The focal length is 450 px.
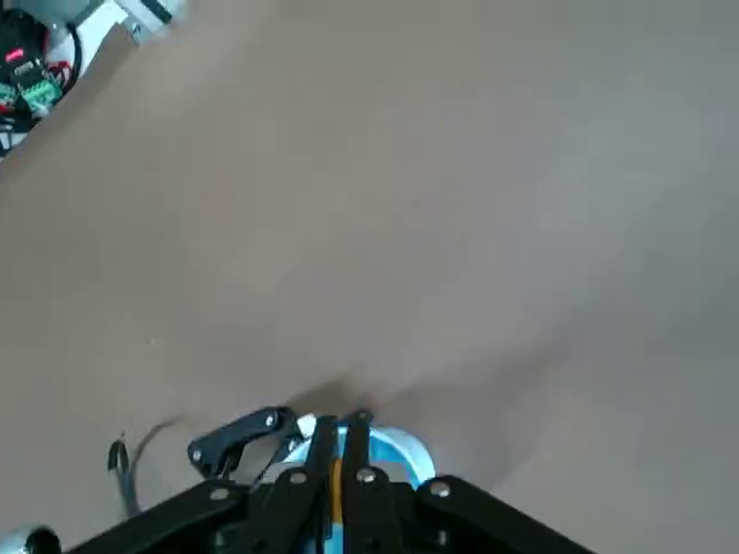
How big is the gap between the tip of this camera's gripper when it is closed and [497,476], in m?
0.151

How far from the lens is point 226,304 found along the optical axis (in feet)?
1.094

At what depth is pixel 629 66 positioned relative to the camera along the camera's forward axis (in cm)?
27.7

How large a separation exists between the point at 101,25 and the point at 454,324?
1.432 feet

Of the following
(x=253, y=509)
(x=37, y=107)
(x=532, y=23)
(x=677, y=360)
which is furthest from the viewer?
(x=37, y=107)

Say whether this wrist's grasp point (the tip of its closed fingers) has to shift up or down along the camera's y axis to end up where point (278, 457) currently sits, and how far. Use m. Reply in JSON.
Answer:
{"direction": "down", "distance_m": 0.044}

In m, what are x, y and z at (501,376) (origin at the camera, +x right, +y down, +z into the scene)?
(0.080, 0.060, 0.272)

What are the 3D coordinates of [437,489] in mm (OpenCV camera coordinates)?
(15, 48, 102)

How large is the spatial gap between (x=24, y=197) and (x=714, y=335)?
1.793 ft

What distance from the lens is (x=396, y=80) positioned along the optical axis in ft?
1.052

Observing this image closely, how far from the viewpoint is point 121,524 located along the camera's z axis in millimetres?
92

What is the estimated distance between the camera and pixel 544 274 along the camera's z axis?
0.274 m

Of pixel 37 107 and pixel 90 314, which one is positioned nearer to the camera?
pixel 90 314

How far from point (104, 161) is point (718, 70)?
0.457 metres

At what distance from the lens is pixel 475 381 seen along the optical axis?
0.906ft

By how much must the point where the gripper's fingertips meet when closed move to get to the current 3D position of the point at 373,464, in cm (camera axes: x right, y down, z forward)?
(0.9, -0.5, -3.6)

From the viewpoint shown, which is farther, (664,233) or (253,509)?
(664,233)

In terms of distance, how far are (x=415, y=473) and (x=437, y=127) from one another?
0.727ft

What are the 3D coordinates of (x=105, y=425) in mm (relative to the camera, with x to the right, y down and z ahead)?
(-208, 115, 348)

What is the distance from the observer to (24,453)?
14.43 inches

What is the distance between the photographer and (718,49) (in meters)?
0.264

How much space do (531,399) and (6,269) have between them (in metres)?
0.457

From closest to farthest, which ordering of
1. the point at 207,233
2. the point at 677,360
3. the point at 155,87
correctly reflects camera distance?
the point at 677,360 < the point at 207,233 < the point at 155,87

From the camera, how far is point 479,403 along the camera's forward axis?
274 millimetres

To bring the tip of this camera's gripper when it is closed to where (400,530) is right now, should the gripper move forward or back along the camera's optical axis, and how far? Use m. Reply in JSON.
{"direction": "back", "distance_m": 0.074}

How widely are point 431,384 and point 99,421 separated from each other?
26.5 cm
